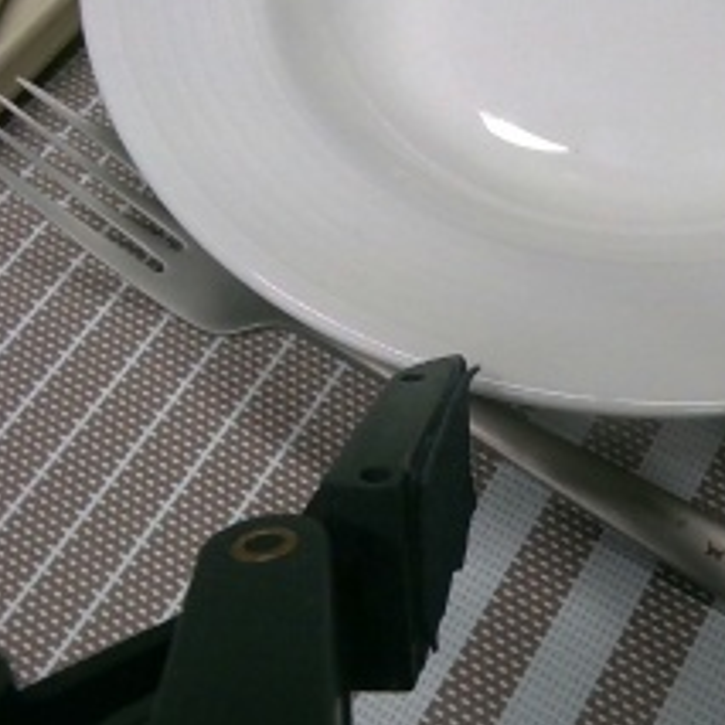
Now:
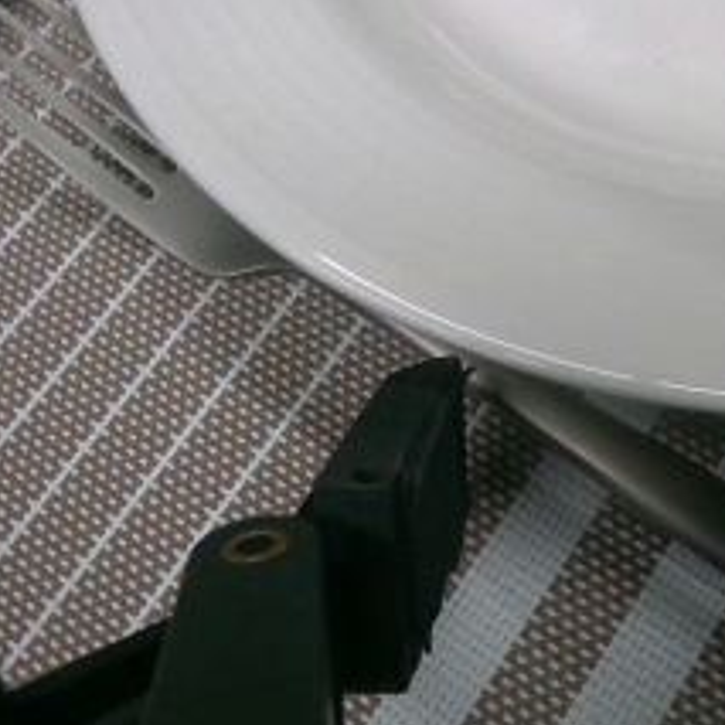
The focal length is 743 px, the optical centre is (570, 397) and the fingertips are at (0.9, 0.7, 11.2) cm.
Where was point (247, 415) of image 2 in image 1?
[249, 447]
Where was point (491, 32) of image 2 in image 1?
[440, 131]
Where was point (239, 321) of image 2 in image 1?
[240, 370]
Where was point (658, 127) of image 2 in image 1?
[579, 203]
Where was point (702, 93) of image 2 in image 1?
[612, 176]
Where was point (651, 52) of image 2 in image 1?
[568, 145]
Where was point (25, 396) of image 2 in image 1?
[56, 441]
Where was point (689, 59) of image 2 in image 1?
[599, 149]
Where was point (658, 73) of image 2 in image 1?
[575, 160]
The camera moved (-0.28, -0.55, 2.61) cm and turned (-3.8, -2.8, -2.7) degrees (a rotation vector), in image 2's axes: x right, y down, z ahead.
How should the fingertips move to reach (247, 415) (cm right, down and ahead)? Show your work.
In image 1: (249, 447)
Lens distortion: small
Without the rotation = (249, 447) rotated by (3.8, 2.8, 2.7) degrees = (291, 383)
Shift in x = 291 - 247 = 44 px
Pixels from centre = 291 - 570 = -279 px
Depth = (focal length × move right - pixels from centre × move ahead) / shift = (743 × (-0.28) - (-279) × 2.61) / 44 = (-208.04 - (-728.19)) / 44 = 520.15 / 44 = 11.8 cm
Right of the camera = (x - centre x) × depth / focal length = (247 - 570) × 11.8 / 743 = -5.1 cm
Down from the camera = (y - centre y) × depth / focal length = (415 - 397) × 11.8 / 743 = 0.3 cm
From the fingertips = (right, down, depth) - fingertips = (-5.1, 0.3, 11.8) - (0.9, 0.7, 11.2) = (-6.0, -0.4, 0.6) cm
Between the fingers? no
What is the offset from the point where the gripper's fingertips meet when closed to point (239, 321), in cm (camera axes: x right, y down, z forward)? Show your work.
In image 1: (240, 370)
Lens distortion: small
Without the rotation = (240, 370) rotated by (3.8, 2.8, 2.7) degrees = (284, 307)
Shift in x = 284 - 239 = 45 px
Pixels from centre = 284 - 570 = -286 px
Depth = (focal length × move right - pixels from centre × move ahead) / shift = (743 × (-0.28) - (-286) × 2.61) / 45 = (-208.04 - (-746.46)) / 45 = 538.42 / 45 = 12.0 cm
Right of the camera = (x - centre x) × depth / focal length = (239 - 570) × 12.0 / 743 = -5.3 cm
Down from the camera = (y - centre y) × depth / focal length = (321 - 397) × 12.0 / 743 = -1.2 cm
From the fingertips = (right, down, depth) - fingertips = (-5.3, -1.2, 12.0) - (0.9, 0.7, 11.2) = (-6.2, -1.9, 0.8) cm
Between the fingers? no
